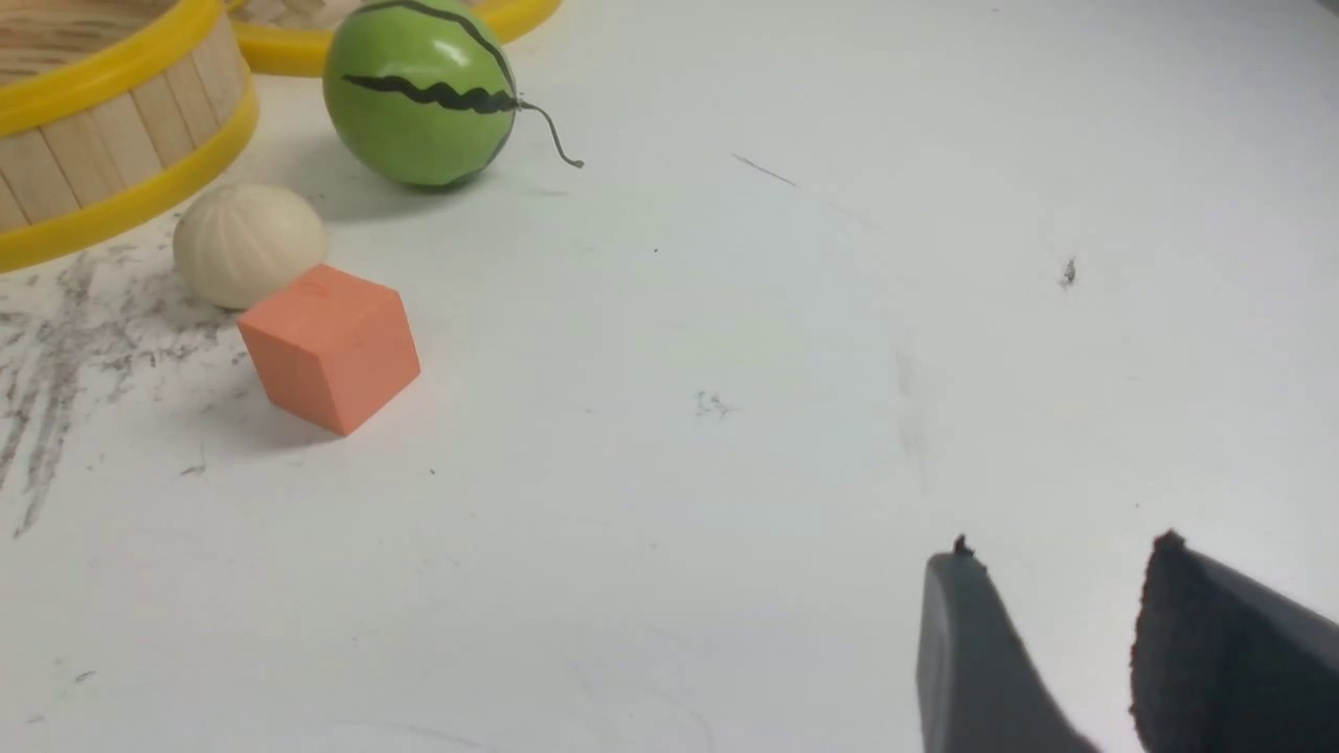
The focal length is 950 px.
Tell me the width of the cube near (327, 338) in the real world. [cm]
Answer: Just about 5.3 centimeters.
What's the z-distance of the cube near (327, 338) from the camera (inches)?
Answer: Close to 11.1 inches.
